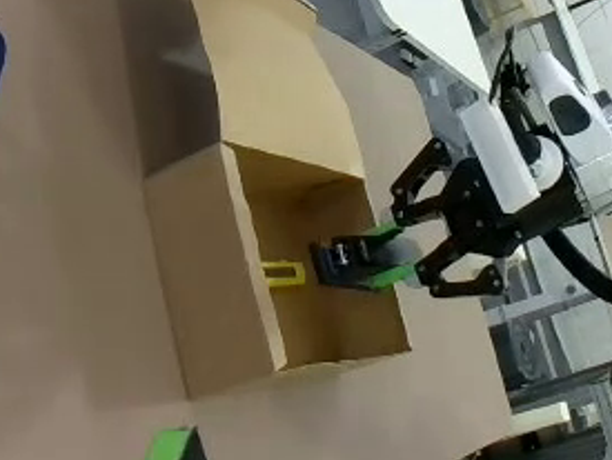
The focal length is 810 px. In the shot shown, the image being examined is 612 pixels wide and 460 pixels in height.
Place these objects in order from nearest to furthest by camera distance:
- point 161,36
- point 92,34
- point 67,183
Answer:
point 67,183 → point 92,34 → point 161,36

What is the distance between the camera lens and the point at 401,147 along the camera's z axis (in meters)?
1.167

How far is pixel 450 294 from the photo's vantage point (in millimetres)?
631

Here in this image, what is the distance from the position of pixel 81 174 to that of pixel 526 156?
32.6cm

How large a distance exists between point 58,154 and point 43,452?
0.219 metres

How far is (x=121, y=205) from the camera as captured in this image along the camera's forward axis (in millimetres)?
623

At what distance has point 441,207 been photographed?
0.624 m

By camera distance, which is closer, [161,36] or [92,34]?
[92,34]

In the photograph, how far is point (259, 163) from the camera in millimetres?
699

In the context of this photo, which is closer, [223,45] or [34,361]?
[34,361]

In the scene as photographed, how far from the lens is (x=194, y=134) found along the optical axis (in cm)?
74.0

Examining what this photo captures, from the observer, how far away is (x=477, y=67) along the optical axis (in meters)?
1.680

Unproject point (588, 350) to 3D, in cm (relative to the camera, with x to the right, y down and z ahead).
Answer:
(125.4, 55.0, 343.6)

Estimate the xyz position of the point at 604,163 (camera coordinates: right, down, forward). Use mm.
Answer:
(209, -46, 540)

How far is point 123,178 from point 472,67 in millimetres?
1167

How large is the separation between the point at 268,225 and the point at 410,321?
289 millimetres

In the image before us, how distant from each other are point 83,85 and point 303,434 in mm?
363

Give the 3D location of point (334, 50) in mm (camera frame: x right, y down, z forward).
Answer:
(36, -242, 1069)

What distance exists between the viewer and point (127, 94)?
0.672 m

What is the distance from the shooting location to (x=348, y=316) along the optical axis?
0.818 meters

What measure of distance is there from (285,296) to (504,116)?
12.59 inches

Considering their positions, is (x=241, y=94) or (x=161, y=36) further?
(x=161, y=36)

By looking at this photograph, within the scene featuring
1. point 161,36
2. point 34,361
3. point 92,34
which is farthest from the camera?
point 161,36
